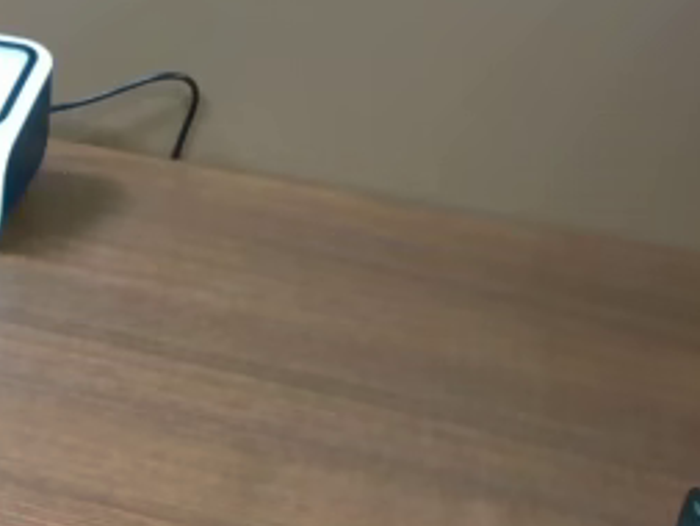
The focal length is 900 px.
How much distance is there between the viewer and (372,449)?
0.399 metres

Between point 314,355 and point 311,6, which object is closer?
point 314,355

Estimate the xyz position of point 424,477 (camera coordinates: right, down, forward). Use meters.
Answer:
(0.030, 0.090, 0.392)

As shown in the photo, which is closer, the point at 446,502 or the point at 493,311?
the point at 446,502

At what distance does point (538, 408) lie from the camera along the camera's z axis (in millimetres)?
450

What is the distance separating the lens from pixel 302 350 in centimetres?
45.6

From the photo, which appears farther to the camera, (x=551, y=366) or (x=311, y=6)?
(x=311, y=6)

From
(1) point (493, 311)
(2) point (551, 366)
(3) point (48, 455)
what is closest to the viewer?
(3) point (48, 455)

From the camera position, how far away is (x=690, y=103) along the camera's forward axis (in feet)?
1.958

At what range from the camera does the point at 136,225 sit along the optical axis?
1.754 ft

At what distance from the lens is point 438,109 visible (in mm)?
607

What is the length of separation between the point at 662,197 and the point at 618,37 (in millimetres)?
117

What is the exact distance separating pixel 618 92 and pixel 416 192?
145mm

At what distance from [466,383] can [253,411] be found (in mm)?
112

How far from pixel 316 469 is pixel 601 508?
0.395 ft

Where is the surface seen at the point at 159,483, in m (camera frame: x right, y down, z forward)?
(-0.076, 0.087, 0.356)

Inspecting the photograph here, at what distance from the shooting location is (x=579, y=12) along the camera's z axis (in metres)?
0.572

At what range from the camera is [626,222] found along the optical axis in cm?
63.9

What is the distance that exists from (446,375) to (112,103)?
31.5 cm

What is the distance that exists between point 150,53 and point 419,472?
35.0cm

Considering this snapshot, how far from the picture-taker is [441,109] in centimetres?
60.7

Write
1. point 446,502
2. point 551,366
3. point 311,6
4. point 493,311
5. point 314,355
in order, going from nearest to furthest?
point 446,502 < point 314,355 < point 551,366 < point 493,311 < point 311,6

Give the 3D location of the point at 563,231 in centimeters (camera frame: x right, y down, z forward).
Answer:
(14.4, -2.3, 63.9)
